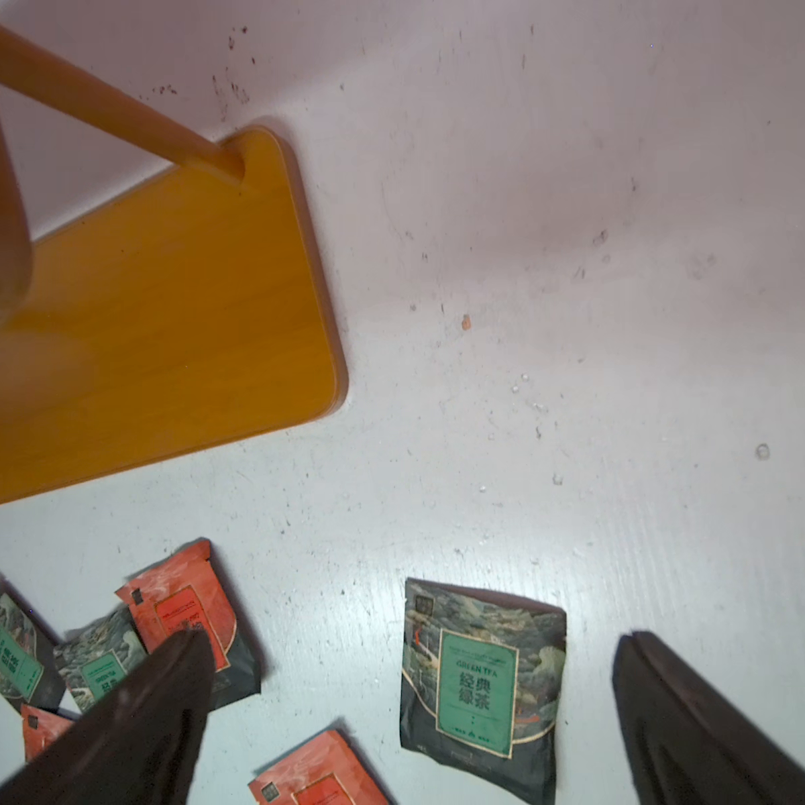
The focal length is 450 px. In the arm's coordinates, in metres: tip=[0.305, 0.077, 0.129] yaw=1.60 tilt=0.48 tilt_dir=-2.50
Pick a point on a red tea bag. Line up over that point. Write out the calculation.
Red tea bag: pixel (319, 775)
Going straight down, the gripper lands at: (498, 498)
Error right in the image: about -0.098 m
Error up in the image: about -0.157 m
Image right, in the arm's axes = (cos(yaw), sin(yaw)) = (cos(1.60), sin(1.60)) = (-0.029, 1.000)
Image up, in the arm's axes = (-sin(yaw), cos(yaw)) = (-1.000, -0.029)
Move = error right * image right + error up * image up = -0.098 * (-0.029, 1.000) + (-0.157) * (-1.000, -0.029) = (0.160, -0.093) m
Goal = tip + move = (0.305, 0.077) + (0.160, -0.093) = (0.465, -0.016) m
Distance to move = sqrt(0.160^2 + (-0.093)^2) = 0.185 m
Lined up before the move (within 0.02 m)? 0.185 >= 0.02, so no
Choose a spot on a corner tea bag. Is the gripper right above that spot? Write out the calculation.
Corner tea bag: pixel (485, 655)
Going straight down, the gripper lands at: (498, 498)
Error right in the image: about -0.005 m
Error up in the image: about -0.074 m
Image right, in the arm's axes = (cos(yaw), sin(yaw)) = (cos(1.60), sin(1.60)) = (-0.029, 1.000)
Image up, in the arm's axes = (-sin(yaw), cos(yaw)) = (-1.000, -0.029)
Move = error right * image right + error up * image up = -0.005 * (-0.029, 1.000) + (-0.074) * (-1.000, -0.029) = (0.074, -0.003) m
Goal = tip + move = (0.305, 0.077) + (0.074, -0.003) = (0.379, 0.074) m
Distance to move = sqrt(0.074^2 + (-0.003)^2) = 0.074 m
Lined up (within 0.02 m)? 0.074 >= 0.02, so no
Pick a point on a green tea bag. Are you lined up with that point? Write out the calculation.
Green tea bag: pixel (100, 655)
Going straight down, the gripper lands at: (498, 498)
Error right in the image: about -0.252 m
Error up in the image: about -0.118 m
Image right, in the arm's axes = (cos(yaw), sin(yaw)) = (cos(1.60), sin(1.60)) = (-0.029, 1.000)
Image up, in the arm's axes = (-sin(yaw), cos(yaw)) = (-1.000, -0.029)
Move = error right * image right + error up * image up = -0.252 * (-0.029, 1.000) + (-0.118) * (-1.000, -0.029) = (0.125, -0.249) m
Goal = tip + move = (0.305, 0.077) + (0.125, -0.249) = (0.430, -0.172) m
Distance to move = sqrt(0.125^2 + (-0.249)^2) = 0.279 m
Lined up (within 0.02 m)? 0.279 >= 0.02, so no
